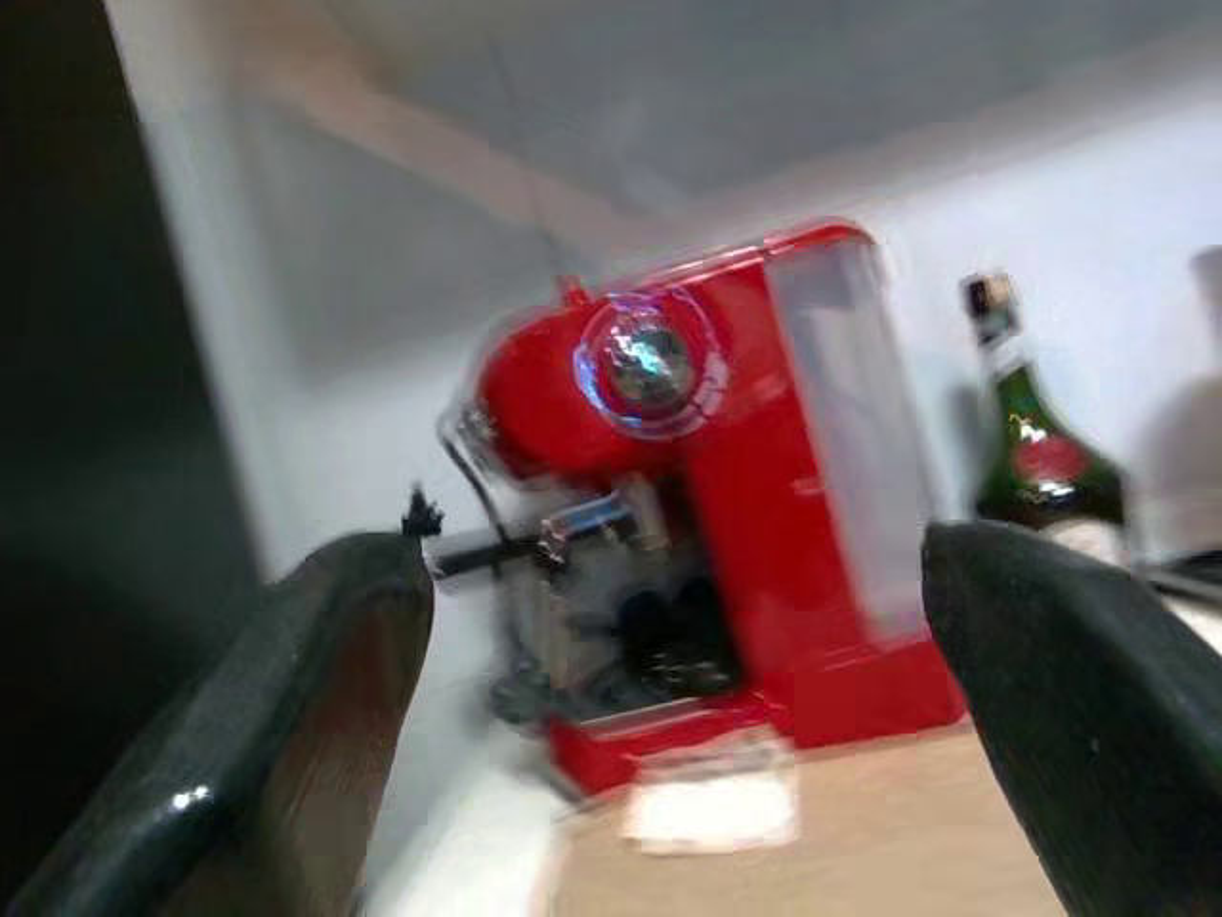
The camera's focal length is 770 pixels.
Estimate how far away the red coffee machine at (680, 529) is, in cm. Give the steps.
True size ≈ 25.8 cm
Endpoints: (632, 281), (720, 734)
Apparent size = √((720 - 632)² + (734 - 281)²) = 461 px
Distance from the camera = focal length · true size / apparent size = 770 · 25.8 / 461 = 43.1 cm
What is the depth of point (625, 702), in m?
0.497
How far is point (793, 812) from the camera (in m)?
0.374
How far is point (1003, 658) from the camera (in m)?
0.081
